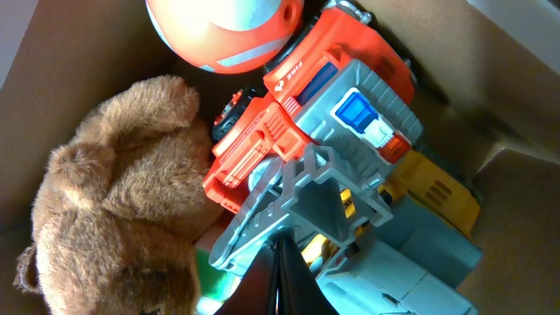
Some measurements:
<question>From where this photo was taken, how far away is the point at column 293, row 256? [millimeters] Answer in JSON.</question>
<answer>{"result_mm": 80}</answer>
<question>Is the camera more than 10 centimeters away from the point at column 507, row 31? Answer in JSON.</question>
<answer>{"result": false}</answer>
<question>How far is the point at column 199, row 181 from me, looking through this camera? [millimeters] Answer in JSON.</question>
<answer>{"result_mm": 118}</answer>
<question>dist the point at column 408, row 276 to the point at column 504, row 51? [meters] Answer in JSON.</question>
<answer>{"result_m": 0.079}</answer>
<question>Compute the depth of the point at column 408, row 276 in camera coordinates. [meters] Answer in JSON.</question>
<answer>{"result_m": 0.099}</answer>
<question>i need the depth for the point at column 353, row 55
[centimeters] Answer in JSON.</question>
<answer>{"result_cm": 10.5}</answer>
